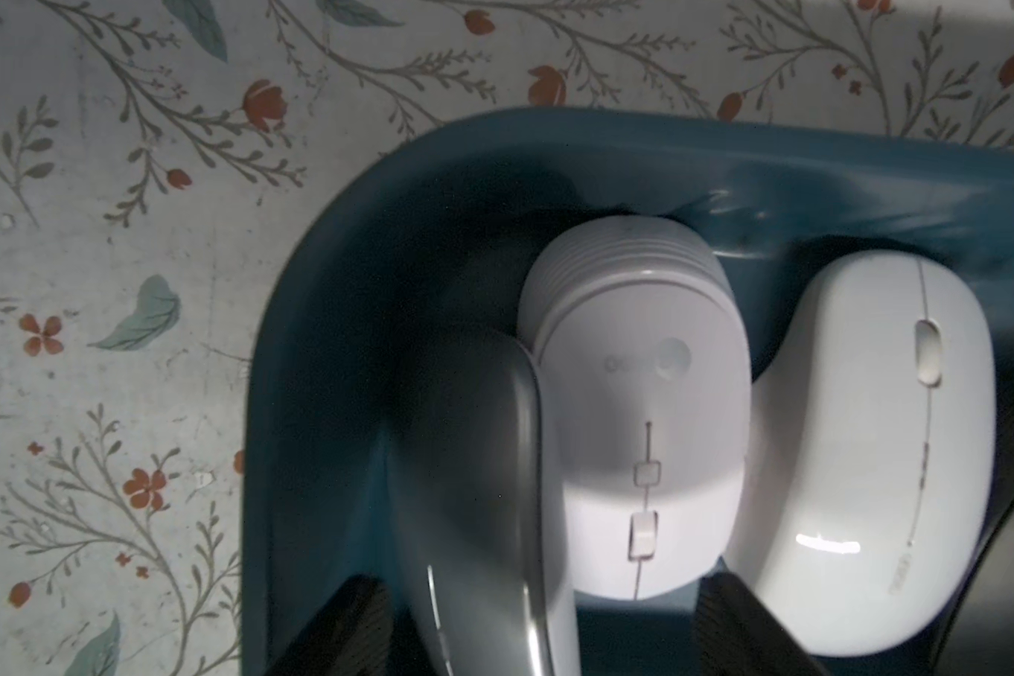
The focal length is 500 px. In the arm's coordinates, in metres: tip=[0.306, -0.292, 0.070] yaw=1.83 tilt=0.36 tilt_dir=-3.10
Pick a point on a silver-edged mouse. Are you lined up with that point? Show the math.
Silver-edged mouse: pixel (486, 525)
Where the gripper would land: (532, 577)
Offset right in the picture ~ -0.009 m
Offset up in the picture ~ 0.009 m
Picture right, in the arm's axes = (cos(yaw), sin(yaw)) = (cos(1.83), sin(1.83)) = (-0.256, 0.967)
Picture up, in the arm's axes = (-sin(yaw), cos(yaw)) = (-0.967, -0.256)
Move = offset right * picture right + offset up * picture up = -0.009 * (-0.256, 0.967) + 0.009 * (-0.967, -0.256) = (-0.006, -0.011) m
Target = tip + move = (0.306, -0.292) + (-0.006, -0.011) = (0.300, -0.303) m
Length of the move = sqrt((-0.006)**2 + (-0.011)**2) = 0.013 m
Lined up (within 0.02 m)? 0.013 < 0.02, so yes
